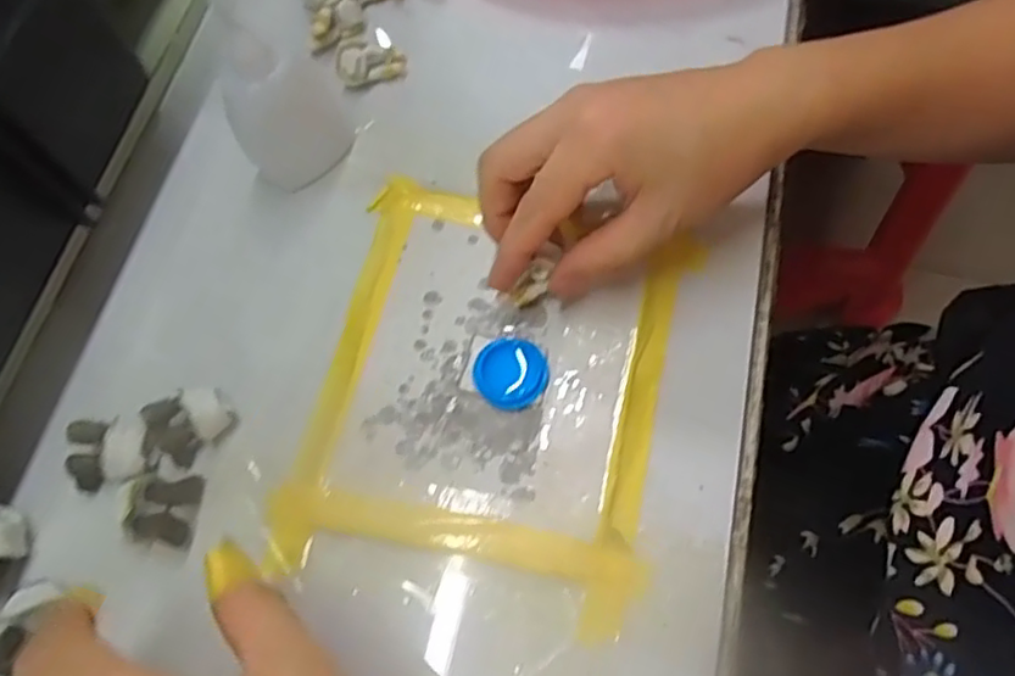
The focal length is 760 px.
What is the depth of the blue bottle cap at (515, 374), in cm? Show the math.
Endpoints: (470, 374), (549, 374)
Physical size ~ 3.2 cm
Size in pixels = 549 - 470 = 79 px
Depth = focal length * physical size / size in pixels = 760 * 3.2 / 79 = 30.8 cm
